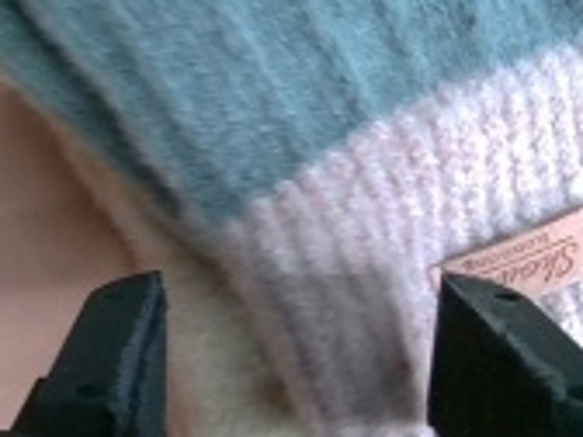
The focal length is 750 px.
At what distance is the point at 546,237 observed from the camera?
11.7 cm

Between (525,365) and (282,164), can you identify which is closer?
(525,365)

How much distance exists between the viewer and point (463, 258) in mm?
113

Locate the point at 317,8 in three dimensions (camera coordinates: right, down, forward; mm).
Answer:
(3, -29, 108)

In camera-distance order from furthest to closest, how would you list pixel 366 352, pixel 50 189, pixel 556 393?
pixel 50 189
pixel 366 352
pixel 556 393

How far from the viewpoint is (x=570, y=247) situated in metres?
0.118

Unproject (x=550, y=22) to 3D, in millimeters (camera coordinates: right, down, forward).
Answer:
(39, -30, 121)

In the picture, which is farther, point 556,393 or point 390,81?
point 390,81

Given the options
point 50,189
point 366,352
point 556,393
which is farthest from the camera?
point 50,189

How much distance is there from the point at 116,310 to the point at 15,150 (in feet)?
0.272

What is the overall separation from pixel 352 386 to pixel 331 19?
0.168ft

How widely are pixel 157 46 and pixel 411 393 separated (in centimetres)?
5.9

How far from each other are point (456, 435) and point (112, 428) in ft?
0.135

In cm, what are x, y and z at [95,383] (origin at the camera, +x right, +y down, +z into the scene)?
(-2.0, 1.6, 7.3)

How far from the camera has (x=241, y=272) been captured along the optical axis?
104mm

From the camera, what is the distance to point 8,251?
0.508ft

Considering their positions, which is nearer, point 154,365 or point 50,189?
point 154,365

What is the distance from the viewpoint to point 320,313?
105 mm

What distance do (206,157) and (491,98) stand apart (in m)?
0.043

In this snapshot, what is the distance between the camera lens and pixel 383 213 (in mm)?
107

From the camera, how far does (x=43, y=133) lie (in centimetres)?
16.1

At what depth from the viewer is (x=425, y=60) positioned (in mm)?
112

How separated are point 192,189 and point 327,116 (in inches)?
0.83
